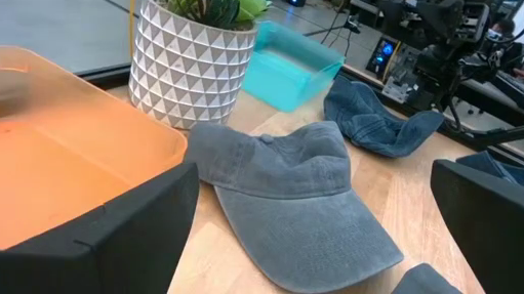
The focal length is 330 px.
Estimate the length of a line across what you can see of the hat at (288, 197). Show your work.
Physical size ≈ 12.4 cm
Opposite edges: (232, 227), (349, 167)
Size in pixels = √((349 - 232)² + (227 - 167)²) = 131 px
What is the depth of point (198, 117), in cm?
37.5
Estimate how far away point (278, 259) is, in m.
0.26
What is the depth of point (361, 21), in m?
1.21
